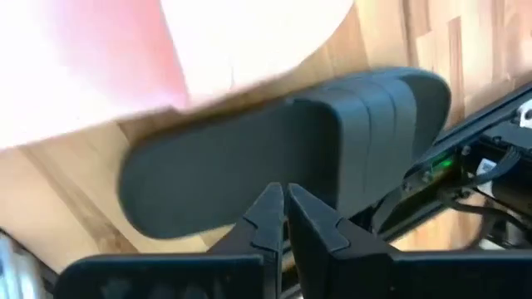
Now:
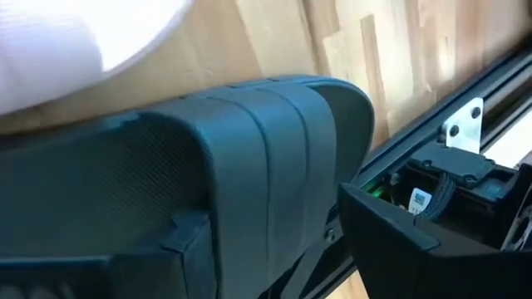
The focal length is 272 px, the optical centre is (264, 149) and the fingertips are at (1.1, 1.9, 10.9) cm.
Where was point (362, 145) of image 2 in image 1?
[438, 123]
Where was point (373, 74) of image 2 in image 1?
[455, 65]
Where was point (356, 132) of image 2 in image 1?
[433, 112]
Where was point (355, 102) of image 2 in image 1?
[435, 88]
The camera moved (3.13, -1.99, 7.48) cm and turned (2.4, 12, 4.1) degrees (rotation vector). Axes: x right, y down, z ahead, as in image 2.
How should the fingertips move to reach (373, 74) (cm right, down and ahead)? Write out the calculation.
Same point in image 1: (455, 65)
Lens distortion: small
Without the rotation = (455, 65) rotated by (-2.4, -12, -4.1) degrees = (373, 76)
Shift in y = 76 - 74 = 2 px, too small to triangulate
Depth: about 18.3 cm
Right of the camera = (x - centre x) * depth / focal length = (373 - 264) * 18.3 / 272 = 7.3 cm
Down from the camera = (y - centre y) * depth / focal length = (74 - 149) * 18.3 / 272 = -5.0 cm
Offset = (right, down, depth) - fingertips = (7.3, -5.0, 18.3) - (1.1, 1.9, 10.9) = (6.2, -6.9, 7.4) cm
Between the fingers? no
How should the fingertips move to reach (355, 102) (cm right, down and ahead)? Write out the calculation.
Same point in image 1: (435, 88)
Lens distortion: small
Without the rotation = (435, 88) rotated by (-2.4, -12, -4.1) degrees = (359, 96)
Shift in y = 96 - 102 = -6 px, too small to triangulate
Depth: about 16.0 cm
Right of the camera = (x - centre x) * depth / focal length = (355 - 264) * 16.0 / 272 = 5.4 cm
Down from the camera = (y - centre y) * depth / focal length = (102 - 149) * 16.0 / 272 = -2.8 cm
Offset = (right, down, depth) - fingertips = (5.4, -2.8, 16.0) - (1.1, 1.9, 10.9) = (4.3, -4.7, 5.1) cm
Between the fingers? no
